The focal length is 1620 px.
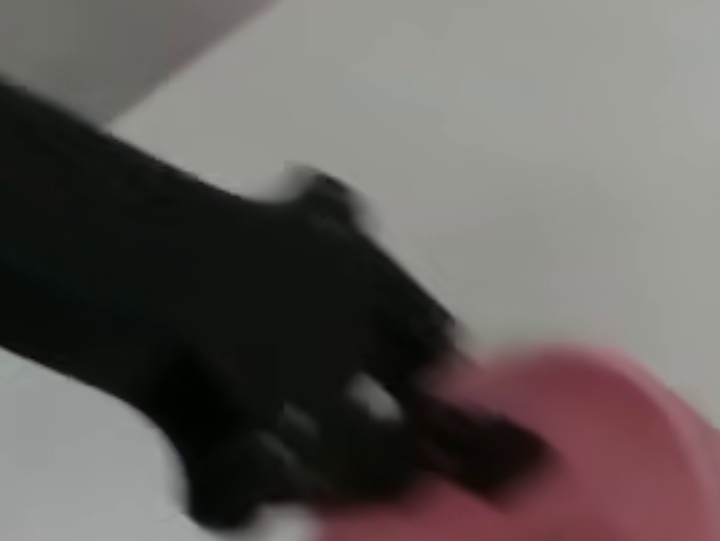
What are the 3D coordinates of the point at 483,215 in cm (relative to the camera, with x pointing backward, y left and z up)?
(-57.8, -4.4, 2.0)

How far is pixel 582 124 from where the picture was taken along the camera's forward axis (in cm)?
59.1

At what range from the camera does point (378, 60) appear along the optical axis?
2.278 feet

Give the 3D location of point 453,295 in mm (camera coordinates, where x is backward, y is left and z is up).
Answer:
(-551, -32, -9)

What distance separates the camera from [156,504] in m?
0.546

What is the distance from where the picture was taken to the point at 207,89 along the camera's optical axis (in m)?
0.747

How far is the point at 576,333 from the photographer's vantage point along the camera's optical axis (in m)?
0.507

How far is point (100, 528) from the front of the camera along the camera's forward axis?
55.1 cm

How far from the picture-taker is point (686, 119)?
563 mm

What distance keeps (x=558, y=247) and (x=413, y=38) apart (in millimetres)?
181

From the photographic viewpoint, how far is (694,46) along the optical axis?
1.951 feet

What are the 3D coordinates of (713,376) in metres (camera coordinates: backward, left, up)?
(-0.464, -0.103, -0.031)

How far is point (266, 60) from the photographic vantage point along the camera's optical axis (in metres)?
0.740

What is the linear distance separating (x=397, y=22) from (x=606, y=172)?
18.1 centimetres
